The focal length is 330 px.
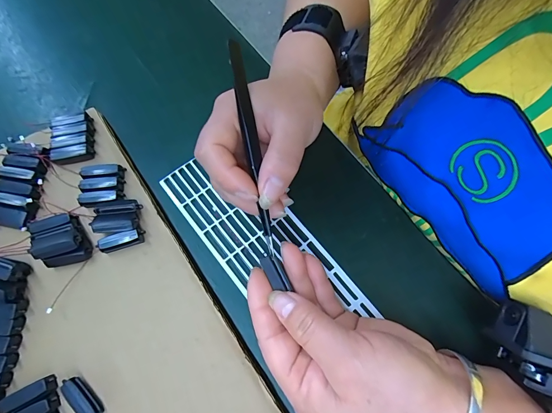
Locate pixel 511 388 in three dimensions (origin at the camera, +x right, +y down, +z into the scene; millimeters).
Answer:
(128, 99, 181)

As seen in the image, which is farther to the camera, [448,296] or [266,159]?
[448,296]

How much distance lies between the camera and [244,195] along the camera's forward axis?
19.4 cm

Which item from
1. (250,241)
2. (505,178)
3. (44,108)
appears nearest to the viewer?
(505,178)

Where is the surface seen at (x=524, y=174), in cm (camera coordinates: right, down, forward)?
(13.7, -1.7, 18.3)

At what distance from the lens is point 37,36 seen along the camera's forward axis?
12.62 inches

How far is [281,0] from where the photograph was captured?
135.6cm

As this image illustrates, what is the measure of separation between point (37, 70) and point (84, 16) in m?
0.08

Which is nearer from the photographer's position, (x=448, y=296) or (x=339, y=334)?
(x=339, y=334)

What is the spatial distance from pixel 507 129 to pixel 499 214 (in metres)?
0.05

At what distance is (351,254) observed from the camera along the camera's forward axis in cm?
26.4

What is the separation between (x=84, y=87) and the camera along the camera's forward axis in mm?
300

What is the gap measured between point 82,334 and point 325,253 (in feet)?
0.56

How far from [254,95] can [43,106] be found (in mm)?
208

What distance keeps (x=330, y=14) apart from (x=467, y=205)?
7.28 inches

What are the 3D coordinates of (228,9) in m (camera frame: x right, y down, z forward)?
(-0.195, -0.816, 1.370)

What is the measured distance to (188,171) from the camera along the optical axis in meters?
0.27

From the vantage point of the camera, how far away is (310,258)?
221 millimetres

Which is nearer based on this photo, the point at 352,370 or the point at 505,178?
the point at 352,370

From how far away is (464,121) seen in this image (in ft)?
0.65

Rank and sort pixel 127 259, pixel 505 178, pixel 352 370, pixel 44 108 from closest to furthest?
pixel 352 370 < pixel 505 178 < pixel 127 259 < pixel 44 108

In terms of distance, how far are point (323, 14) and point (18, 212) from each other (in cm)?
27.2

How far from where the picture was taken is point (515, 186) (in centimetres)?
18.6
